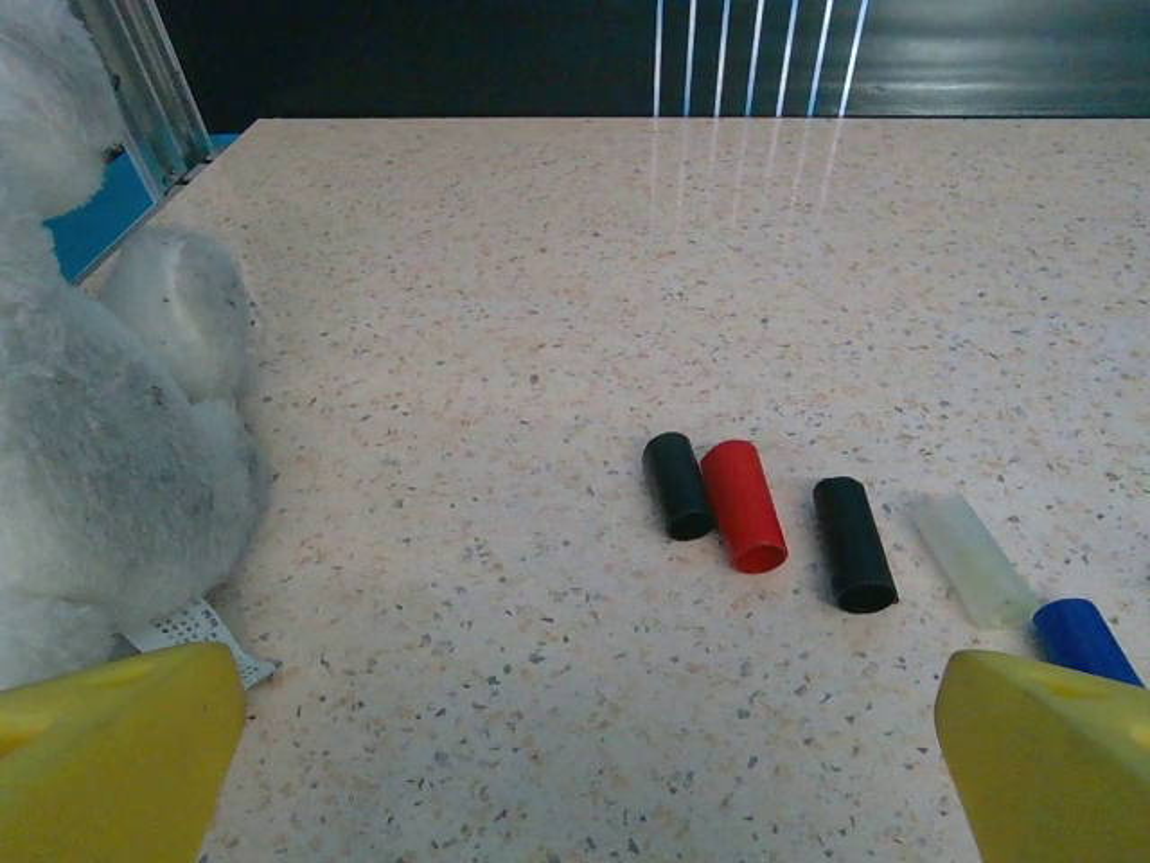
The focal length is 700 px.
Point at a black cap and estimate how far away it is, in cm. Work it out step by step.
Position in the image: (678, 484)
Endpoints: (660, 436), (696, 538)
Apparent span = √((696 − 660)² + (538 − 436)²) = 108 px
True span ≈ 3.3 cm
Depth = focal length × true span / apparent span = 700 × 3.3 / 108 = 21.4 cm
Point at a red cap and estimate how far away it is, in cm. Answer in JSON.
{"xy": [743, 506], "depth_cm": 19.6}
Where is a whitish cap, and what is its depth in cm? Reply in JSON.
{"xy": [974, 560], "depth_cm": 19.6}
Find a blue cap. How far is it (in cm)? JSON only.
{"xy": [1084, 637], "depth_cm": 16.7}
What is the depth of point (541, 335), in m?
0.277
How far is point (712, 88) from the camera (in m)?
0.413
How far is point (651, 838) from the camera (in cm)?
15.1
